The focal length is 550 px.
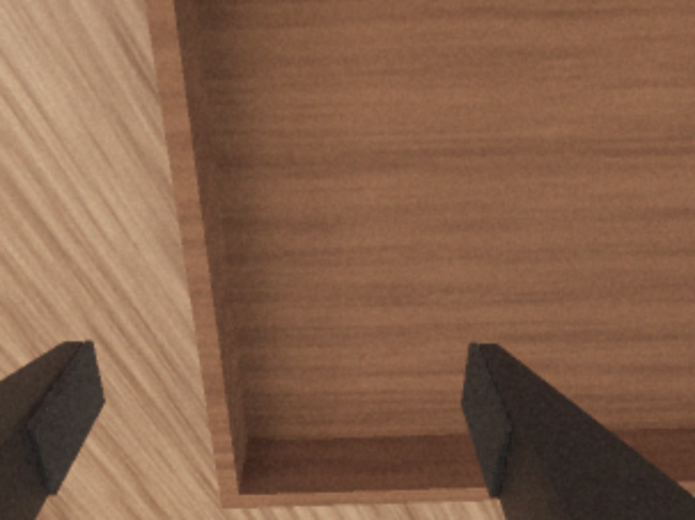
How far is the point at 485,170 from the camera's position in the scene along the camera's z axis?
19.6cm

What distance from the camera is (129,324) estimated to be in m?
0.223

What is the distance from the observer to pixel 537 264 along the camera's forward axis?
21.4cm

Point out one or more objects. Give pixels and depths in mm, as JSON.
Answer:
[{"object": "tray", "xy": [542, 188], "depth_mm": 200}]

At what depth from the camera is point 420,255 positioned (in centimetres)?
21.0

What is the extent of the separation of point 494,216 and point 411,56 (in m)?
0.066

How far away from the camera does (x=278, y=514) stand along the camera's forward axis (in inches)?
10.93

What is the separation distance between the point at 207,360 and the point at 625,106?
0.549 ft

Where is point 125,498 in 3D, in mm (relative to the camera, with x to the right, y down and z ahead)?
(-107, 114, 269)

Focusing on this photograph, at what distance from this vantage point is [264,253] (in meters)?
0.207

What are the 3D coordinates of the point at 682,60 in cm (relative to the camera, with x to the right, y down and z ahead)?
(11.0, -6.6, 18.1)

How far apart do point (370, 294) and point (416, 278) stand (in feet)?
0.062

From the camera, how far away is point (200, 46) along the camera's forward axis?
17.0cm

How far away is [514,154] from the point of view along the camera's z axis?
19.3 cm
